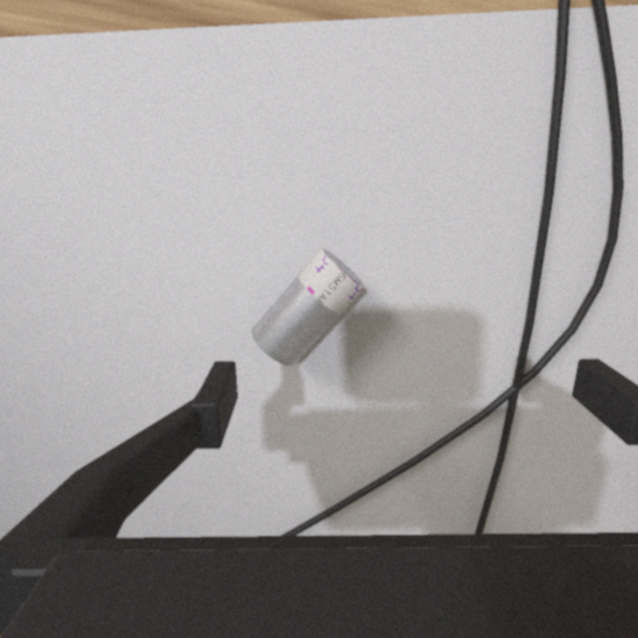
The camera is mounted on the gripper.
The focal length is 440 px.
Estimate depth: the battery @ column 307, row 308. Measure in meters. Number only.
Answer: 0.189
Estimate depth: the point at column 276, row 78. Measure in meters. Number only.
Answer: 0.180
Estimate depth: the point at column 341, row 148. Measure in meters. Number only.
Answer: 0.191
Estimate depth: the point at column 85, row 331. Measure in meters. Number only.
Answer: 0.215
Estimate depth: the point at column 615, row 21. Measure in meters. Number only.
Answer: 0.178
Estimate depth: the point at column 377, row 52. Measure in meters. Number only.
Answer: 0.179
